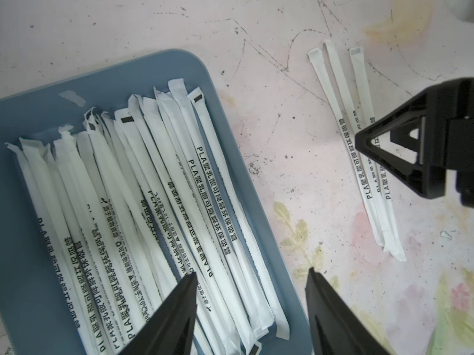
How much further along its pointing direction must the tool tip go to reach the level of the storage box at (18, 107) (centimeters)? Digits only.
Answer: 8.9
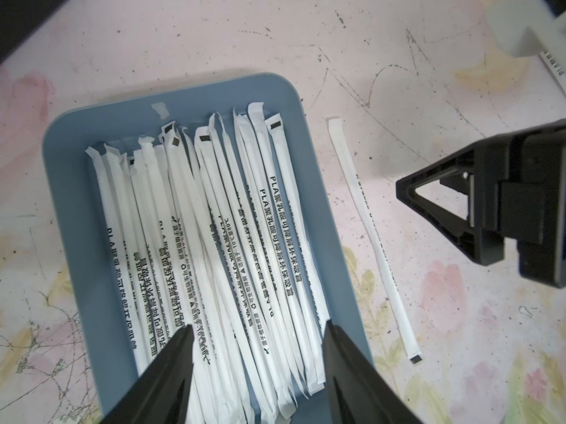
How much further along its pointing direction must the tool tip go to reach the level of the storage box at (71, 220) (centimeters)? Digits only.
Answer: 8.1
